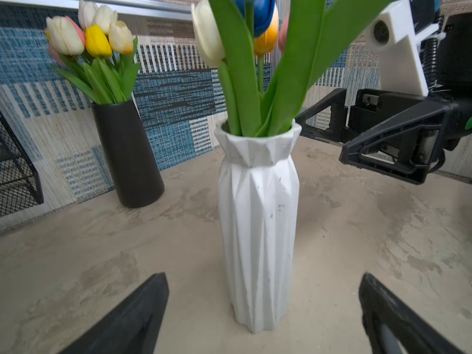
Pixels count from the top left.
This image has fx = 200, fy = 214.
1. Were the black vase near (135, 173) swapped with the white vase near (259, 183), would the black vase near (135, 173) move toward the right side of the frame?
yes
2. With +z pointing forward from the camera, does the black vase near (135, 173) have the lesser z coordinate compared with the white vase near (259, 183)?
no
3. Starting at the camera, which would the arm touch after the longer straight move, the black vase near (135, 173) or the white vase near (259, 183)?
the black vase
